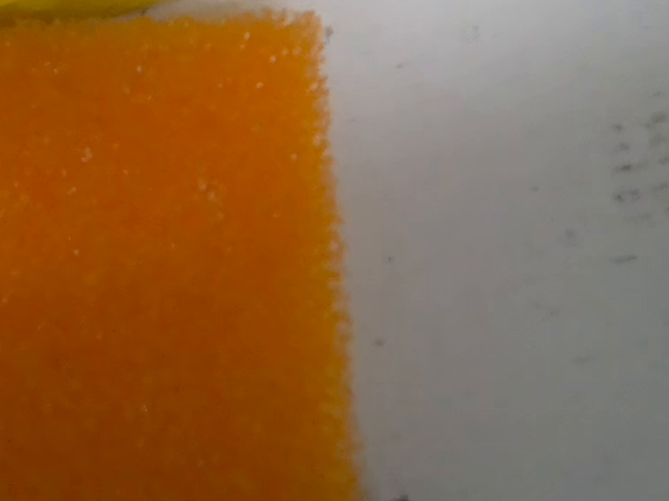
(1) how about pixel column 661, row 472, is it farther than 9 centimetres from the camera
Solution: yes
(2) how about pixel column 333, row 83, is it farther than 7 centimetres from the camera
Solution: yes
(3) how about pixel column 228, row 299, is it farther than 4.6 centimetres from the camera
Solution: yes
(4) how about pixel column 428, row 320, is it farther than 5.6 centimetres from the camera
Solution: yes
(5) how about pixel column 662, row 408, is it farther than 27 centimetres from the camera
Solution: no
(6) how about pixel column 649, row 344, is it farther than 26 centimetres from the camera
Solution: no
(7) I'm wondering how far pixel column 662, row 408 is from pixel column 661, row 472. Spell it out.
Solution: one centimetre
